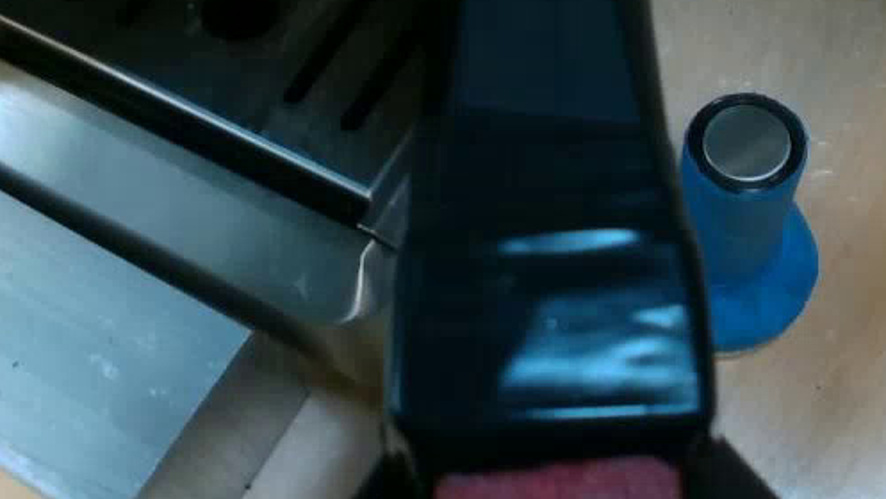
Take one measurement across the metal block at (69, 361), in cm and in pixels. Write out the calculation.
True span ≈ 5.0 cm
Edge pixels: (9, 472), (125, 261)
Span in the image = √((125 − 9)² + (472 − 261)²) = 241 px
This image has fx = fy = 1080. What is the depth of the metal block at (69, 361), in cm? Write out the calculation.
Distance from the camera = focal length × true span / span in the image = 1080 × 5.0 / 241 = 22.4 cm
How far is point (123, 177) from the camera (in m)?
0.25
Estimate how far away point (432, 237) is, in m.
0.09
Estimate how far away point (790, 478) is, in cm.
26.6
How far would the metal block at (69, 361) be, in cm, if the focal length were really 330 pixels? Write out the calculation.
Distance from the camera = focal length × true span / span in the image = 330 × 5.0 / 241 = 6.8 cm
